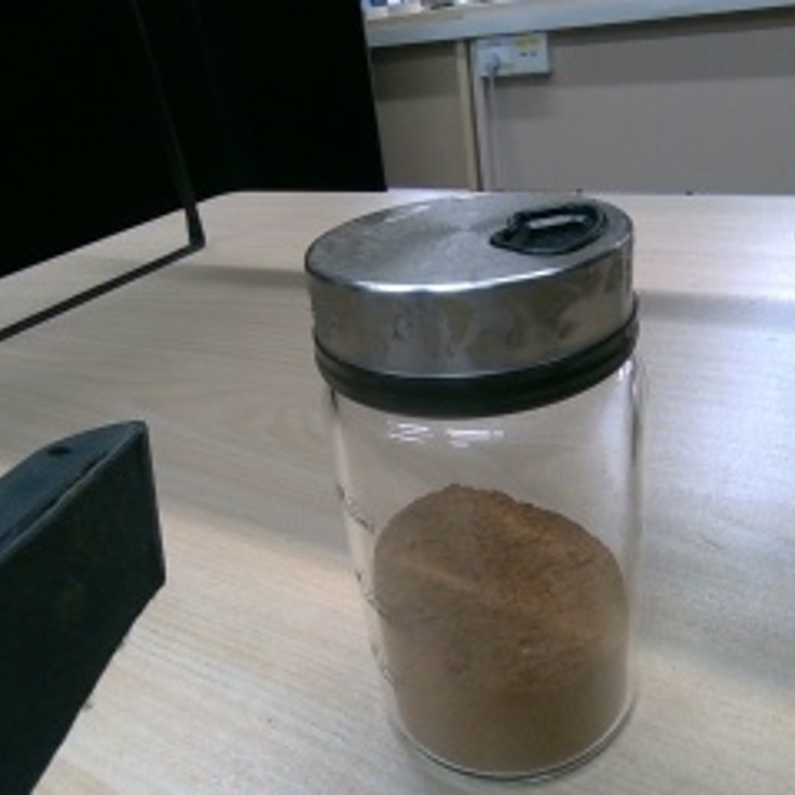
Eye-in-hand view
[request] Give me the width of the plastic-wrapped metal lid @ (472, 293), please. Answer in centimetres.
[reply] 5.0 centimetres, roughly.
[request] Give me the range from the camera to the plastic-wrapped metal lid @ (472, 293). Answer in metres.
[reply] That's 0.100 metres.
